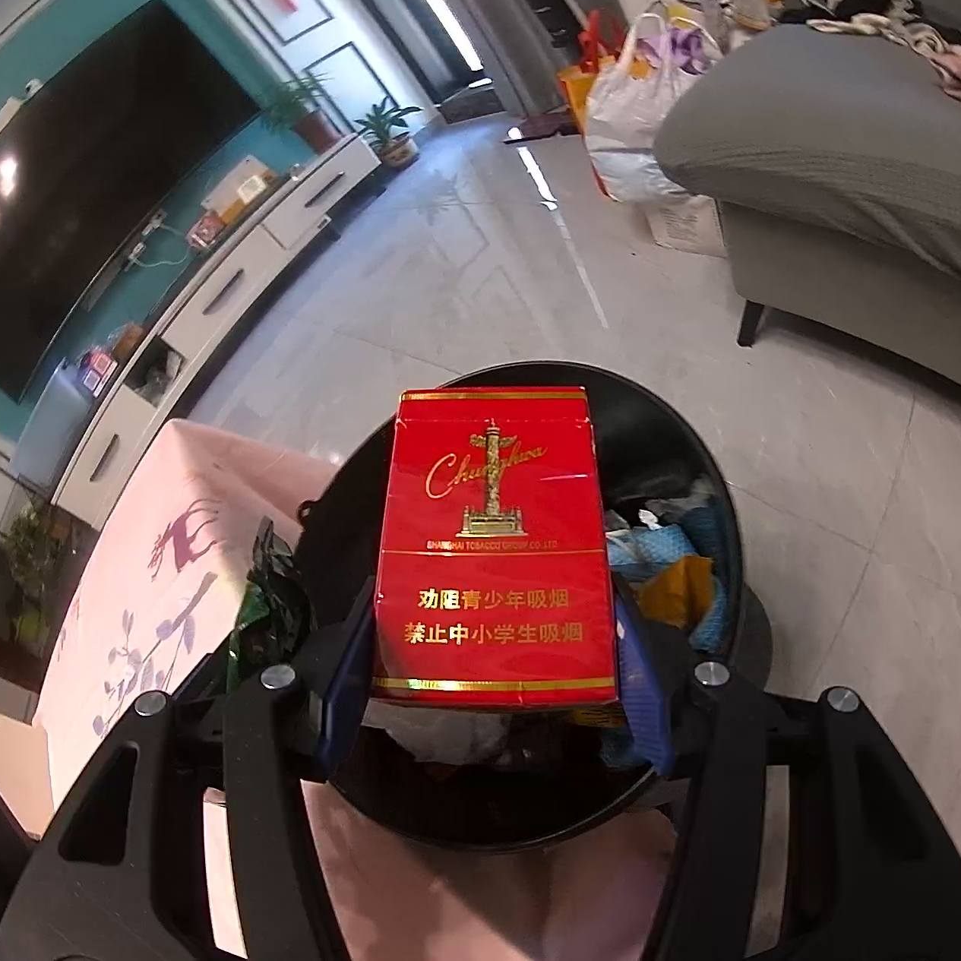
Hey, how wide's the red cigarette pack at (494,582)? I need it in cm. ~5.4 centimeters
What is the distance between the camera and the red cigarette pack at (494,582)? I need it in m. ~0.106 meters
